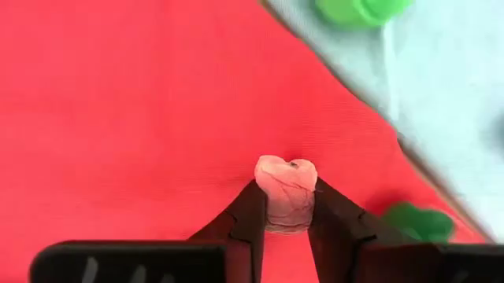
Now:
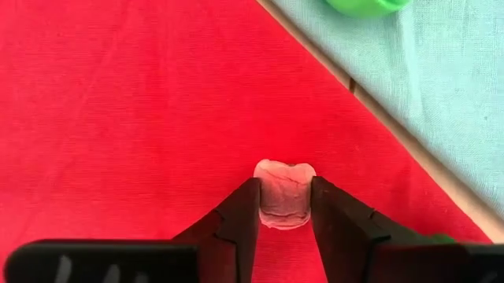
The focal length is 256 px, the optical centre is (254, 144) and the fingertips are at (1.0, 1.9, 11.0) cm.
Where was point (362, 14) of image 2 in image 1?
[351, 27]
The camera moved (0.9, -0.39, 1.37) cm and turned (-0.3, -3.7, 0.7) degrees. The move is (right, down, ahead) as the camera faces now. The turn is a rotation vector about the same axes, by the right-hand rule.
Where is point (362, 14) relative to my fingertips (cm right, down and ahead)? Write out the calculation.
Match in image 1: (351, 27)
Lens distortion: small
Corrected for the turn = (351, 27) rotated by (0.3, 3.7, -0.7) degrees = (369, 21)
Disparity in x = 369 - 362 = 7 px, too small to triangulate
Estimated depth: about 9.8 cm
Right of the camera = (x - centre x) * depth / focal length = (362 - 254) * 9.8 / 256 = 4.1 cm
Down from the camera = (y - centre y) * depth / focal length = (14 - 144) * 9.8 / 256 = -5.0 cm
From the fingertips = (right, down, depth) - fingertips = (4.1, -5.0, 9.8) - (1.0, 1.9, 11.0) = (3.1, -6.9, -1.2) cm
Would closing now pinch that exact spot? no
